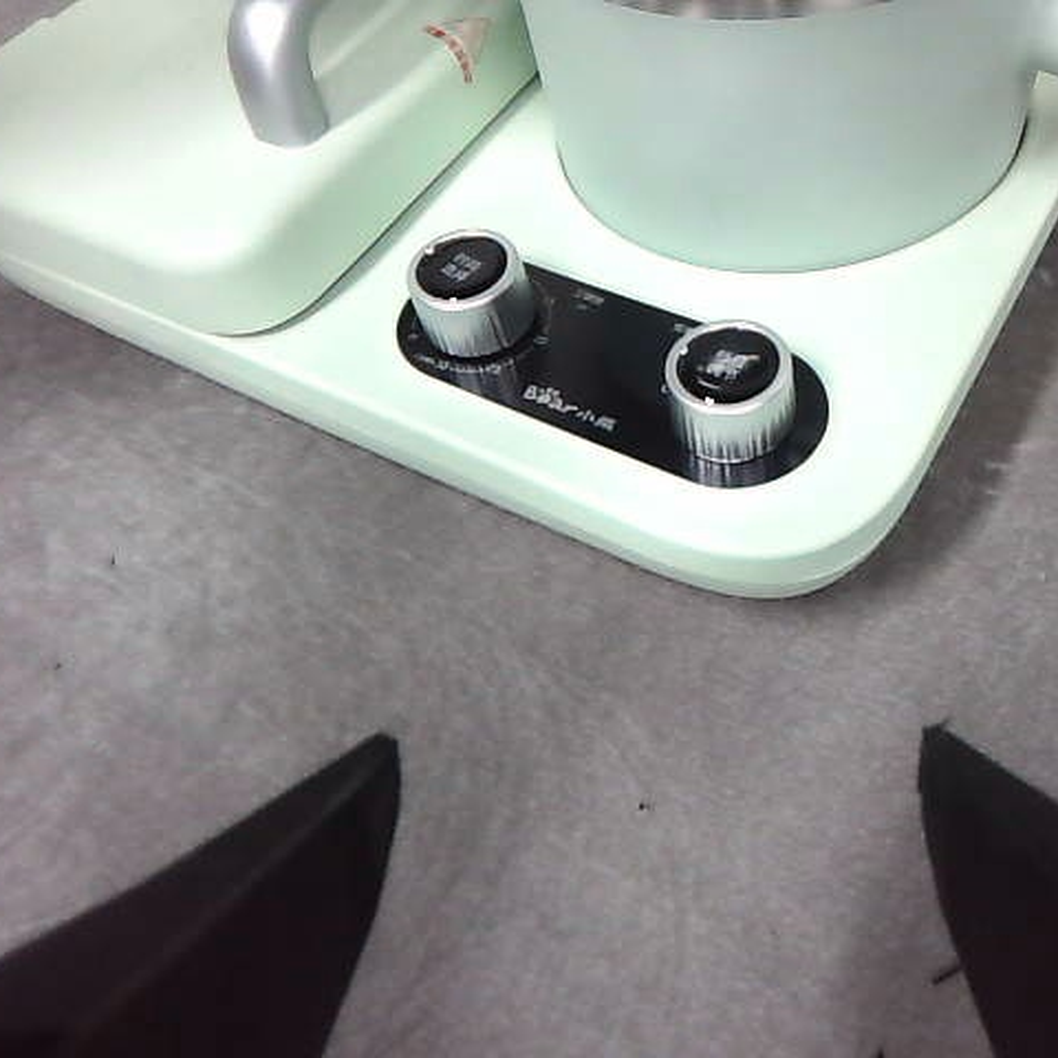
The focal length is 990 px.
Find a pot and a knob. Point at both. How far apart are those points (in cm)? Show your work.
Pot: pixel (739, 133), depth ~ 25.8 cm
Knob: pixel (470, 287), depth ~ 28.2 cm
Offset across the image ~ 8.2 cm
Depth offset = 28.2 - 25.8 = 2.4 cm
Distance = sqrt(offset across the image**2 + depth offset**2) = sqrt(8.2**2 + 2.4**2) = 8.5 cm
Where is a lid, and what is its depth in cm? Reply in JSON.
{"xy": [102, 155], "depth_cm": 31.1}
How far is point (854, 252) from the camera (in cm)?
29.2
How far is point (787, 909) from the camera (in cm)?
25.2
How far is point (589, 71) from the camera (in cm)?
26.6
